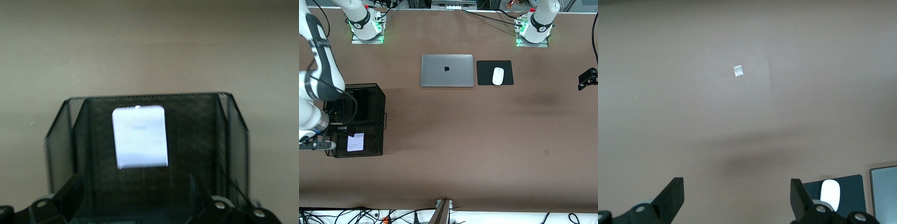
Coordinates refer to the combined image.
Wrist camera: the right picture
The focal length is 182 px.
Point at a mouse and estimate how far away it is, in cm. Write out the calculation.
Pixel: (829, 191)
Endpoints: (829, 204), (831, 180)
Span in the image = √((831 - 829)² + (204 - 180)²) = 24 px
True span ≈ 7.6 cm
Depth = focal length · true span / span in the image = 182 · 7.6 / 24 = 57.6 cm
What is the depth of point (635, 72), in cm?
54.4
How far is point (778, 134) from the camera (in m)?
0.563
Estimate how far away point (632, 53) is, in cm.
53.8
